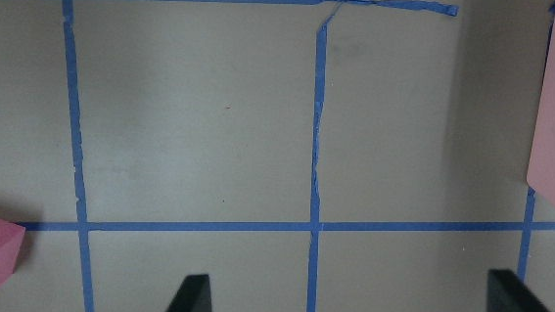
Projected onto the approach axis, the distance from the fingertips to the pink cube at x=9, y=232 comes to 27.9 cm.
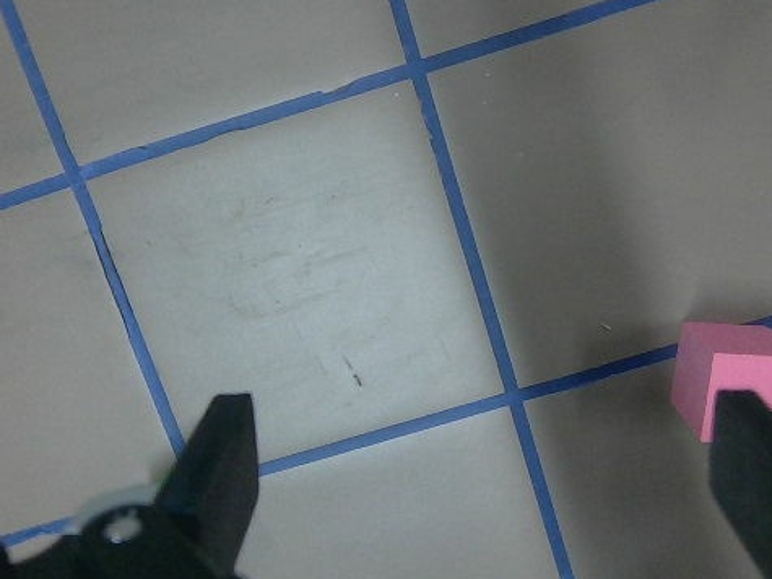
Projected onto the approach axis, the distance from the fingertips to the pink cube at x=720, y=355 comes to 29.3 cm.
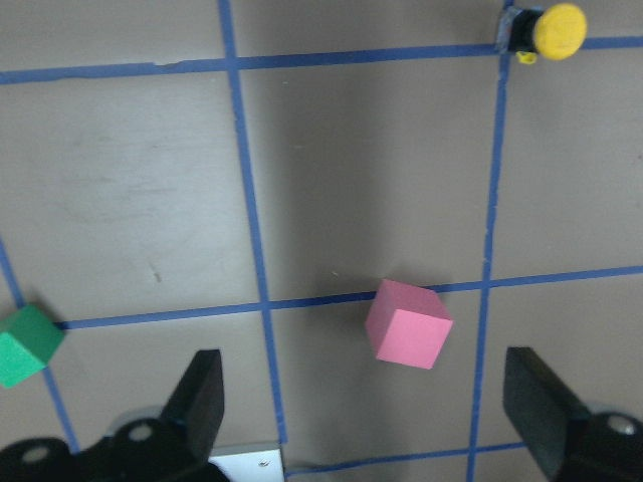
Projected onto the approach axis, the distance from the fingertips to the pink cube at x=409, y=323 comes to 27.0 cm.
